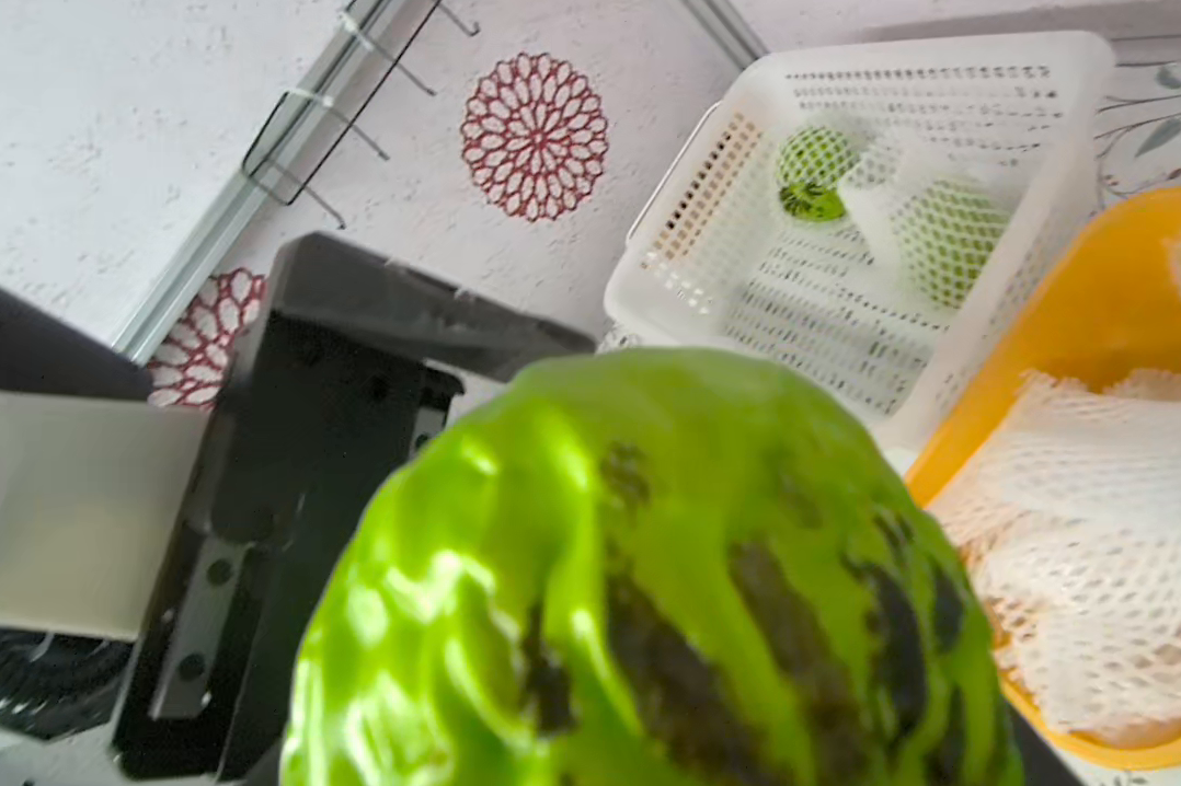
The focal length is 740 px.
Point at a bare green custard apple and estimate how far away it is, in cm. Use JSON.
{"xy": [574, 612], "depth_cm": 5.6}
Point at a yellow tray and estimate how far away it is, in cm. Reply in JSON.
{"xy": [1100, 324], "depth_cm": 41.5}
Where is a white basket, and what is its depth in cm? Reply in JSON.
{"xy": [764, 284], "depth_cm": 66.9}
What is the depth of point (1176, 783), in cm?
31.3
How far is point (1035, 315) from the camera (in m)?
0.40
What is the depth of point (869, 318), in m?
0.56
